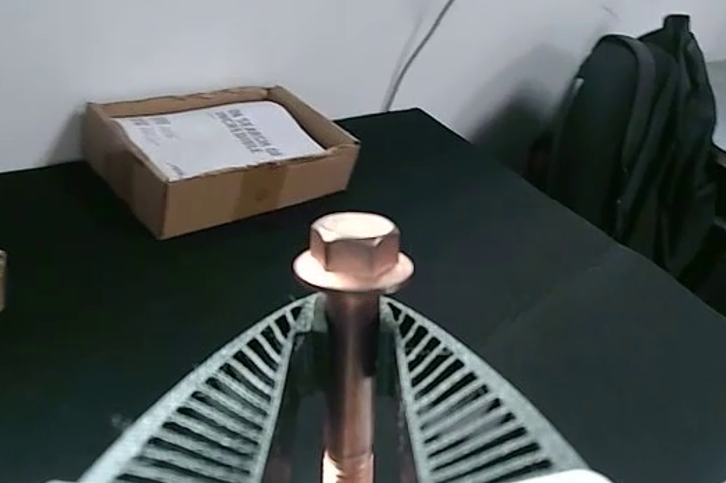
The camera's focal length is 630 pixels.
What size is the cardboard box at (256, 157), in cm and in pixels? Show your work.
Physical span ≈ 22.2 cm
Endpoints: (99, 173), (358, 147)
Apparent span = √((358 - 99)² + (173 - 147)²) = 260 px
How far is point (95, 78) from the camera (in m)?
0.50
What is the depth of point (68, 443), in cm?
32.8
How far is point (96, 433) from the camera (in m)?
0.34
